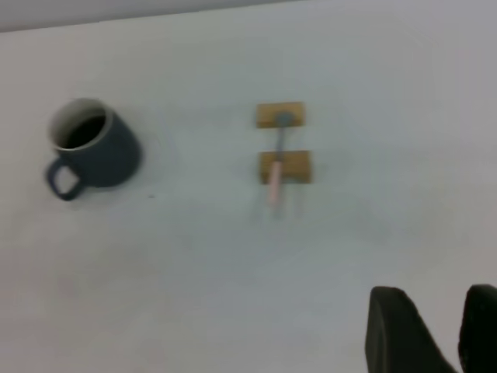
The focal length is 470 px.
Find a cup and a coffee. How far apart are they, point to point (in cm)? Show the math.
Cup: at (94, 144), depth ≈ 54.2 cm
Coffee: at (90, 127), depth ≈ 60.5 cm
Gap across the image ≈ 3.6 cm
Depth gap = 60.5 − 54.2 = 6.3 cm
Straight-line distance = √(gap across the image² + depth gap²) = √(3.6² + 6.3²) = 7.3 cm
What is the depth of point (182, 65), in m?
0.699
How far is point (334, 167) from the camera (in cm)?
56.9
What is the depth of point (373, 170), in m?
0.558
